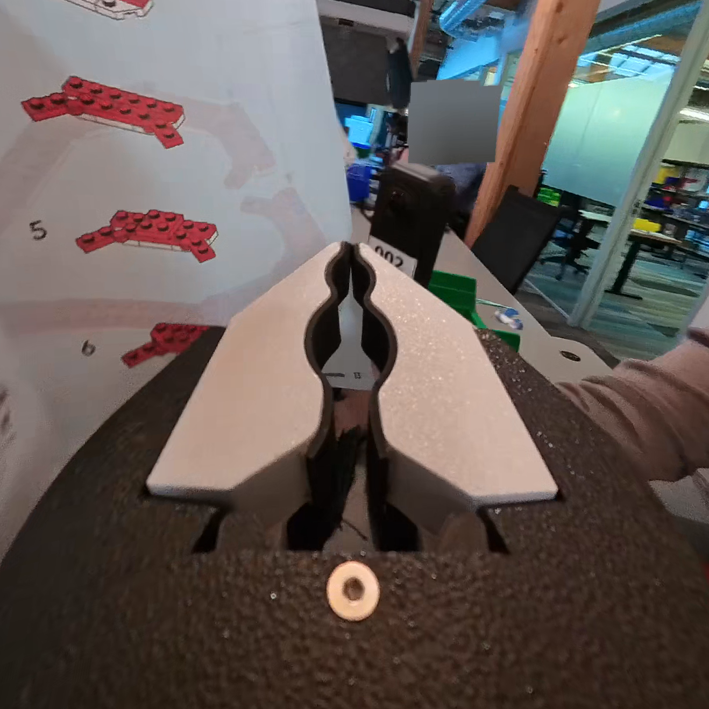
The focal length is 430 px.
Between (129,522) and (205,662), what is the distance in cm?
2.3

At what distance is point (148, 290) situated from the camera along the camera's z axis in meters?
0.121

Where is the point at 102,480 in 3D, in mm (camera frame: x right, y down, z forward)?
(-38, 18, 68)

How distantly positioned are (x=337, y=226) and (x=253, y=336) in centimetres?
5.7

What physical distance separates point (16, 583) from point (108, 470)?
16 mm

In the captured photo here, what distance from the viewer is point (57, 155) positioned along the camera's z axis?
0.334 feet

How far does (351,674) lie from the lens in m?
0.049

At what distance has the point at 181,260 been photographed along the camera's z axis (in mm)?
122

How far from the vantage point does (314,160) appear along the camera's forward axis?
12.6 cm

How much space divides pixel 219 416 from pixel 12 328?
0.067 meters

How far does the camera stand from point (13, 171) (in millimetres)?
98

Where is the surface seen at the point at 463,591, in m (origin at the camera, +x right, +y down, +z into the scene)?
(0.012, 0.026, 0.055)

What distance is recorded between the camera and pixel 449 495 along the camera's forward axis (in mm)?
69

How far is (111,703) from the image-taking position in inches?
1.85

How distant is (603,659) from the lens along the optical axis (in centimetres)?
5.1

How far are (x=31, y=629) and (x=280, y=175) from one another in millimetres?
112

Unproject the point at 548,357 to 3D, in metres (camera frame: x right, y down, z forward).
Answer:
(0.335, -0.005, 0.762)
